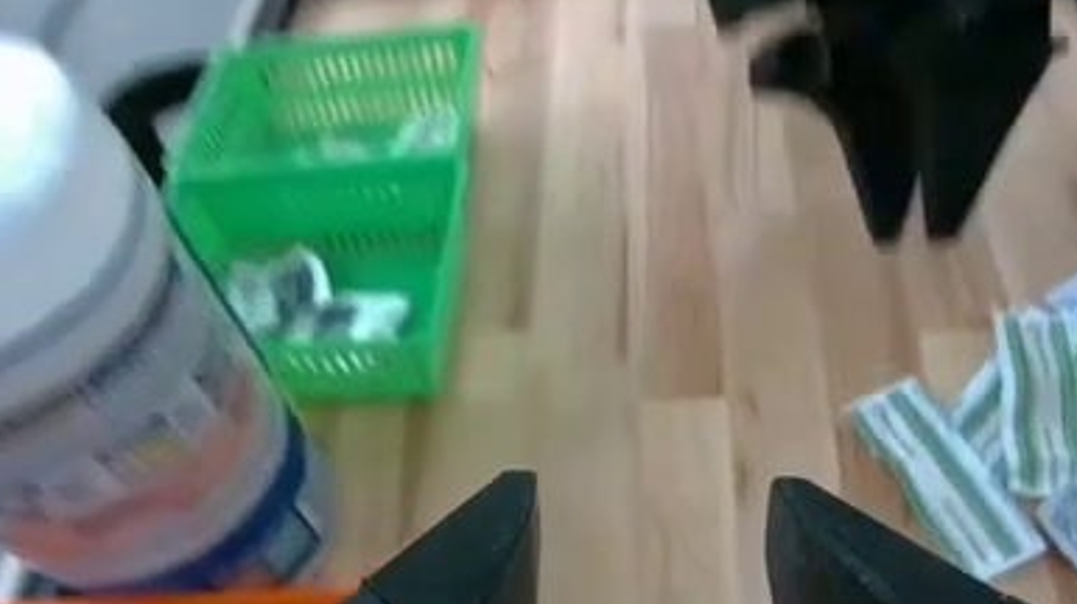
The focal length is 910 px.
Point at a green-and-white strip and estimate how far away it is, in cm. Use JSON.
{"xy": [977, 524], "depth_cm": 36.1}
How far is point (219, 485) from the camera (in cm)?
30.5
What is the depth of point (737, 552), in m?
0.368
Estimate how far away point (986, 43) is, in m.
0.318
